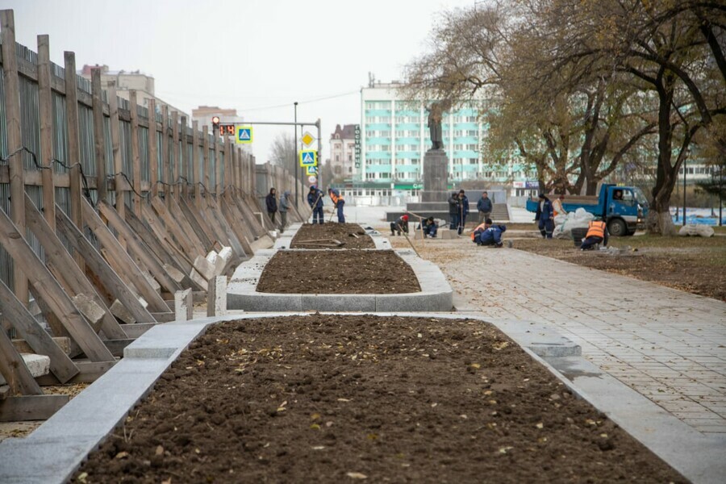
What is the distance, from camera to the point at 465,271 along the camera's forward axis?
17812mm

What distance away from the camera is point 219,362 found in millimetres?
6305

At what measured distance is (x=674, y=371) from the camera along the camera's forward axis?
7.57m

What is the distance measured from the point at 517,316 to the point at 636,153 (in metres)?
34.2

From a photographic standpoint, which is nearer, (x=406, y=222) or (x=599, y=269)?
(x=599, y=269)

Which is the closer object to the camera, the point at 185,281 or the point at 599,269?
the point at 185,281

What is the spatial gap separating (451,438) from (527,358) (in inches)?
87.3

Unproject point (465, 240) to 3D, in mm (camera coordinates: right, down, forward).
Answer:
(3679, -43, 31047)

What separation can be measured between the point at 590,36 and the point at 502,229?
7.07 meters

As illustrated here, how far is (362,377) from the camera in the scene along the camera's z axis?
570 centimetres

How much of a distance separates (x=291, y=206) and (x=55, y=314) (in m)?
34.0

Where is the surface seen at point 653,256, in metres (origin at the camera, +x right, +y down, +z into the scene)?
(7.25, 0.37, 21.64)

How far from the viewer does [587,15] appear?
21.0m

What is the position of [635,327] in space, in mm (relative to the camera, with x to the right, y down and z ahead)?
(3186, 996, 10156)

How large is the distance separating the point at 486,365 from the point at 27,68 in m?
5.75

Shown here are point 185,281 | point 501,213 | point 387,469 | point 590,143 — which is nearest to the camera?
point 387,469

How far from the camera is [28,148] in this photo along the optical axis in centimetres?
901

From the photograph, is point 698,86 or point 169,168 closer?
point 169,168

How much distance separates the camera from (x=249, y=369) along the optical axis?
6016 millimetres

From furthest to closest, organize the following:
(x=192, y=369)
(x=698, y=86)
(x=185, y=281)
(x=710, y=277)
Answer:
(x=698, y=86) → (x=710, y=277) → (x=185, y=281) → (x=192, y=369)

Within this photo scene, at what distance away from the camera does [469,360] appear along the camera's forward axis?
20.7 feet

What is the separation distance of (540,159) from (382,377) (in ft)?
126

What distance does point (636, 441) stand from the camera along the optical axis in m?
4.39
